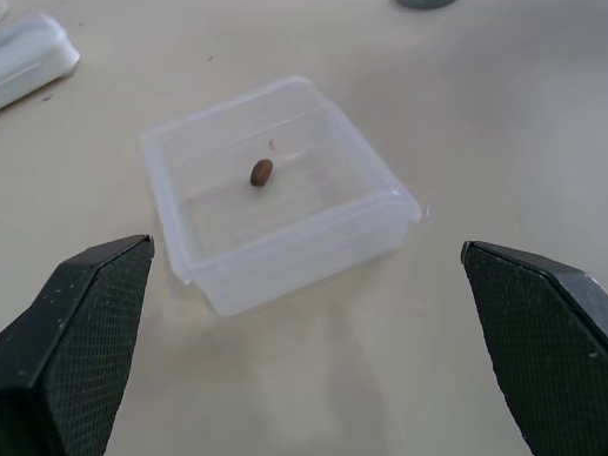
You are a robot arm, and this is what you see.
Query: What depth does the camera see the spot at pixel (280, 207) at?
Result: roughly 24.5cm
Query: Who's closer to the camera, the spot at pixel (413, 435) or the spot at pixel (206, 246)?
Result: the spot at pixel (413, 435)
Query: In this picture, how far from the camera is the spot at pixel (309, 126)?
Result: roughly 28.4cm
Query: I need the actual distance from the spot at pixel (309, 126) to the spot at pixel (280, 207), not the on-screen one.
Result: roughly 6.7cm
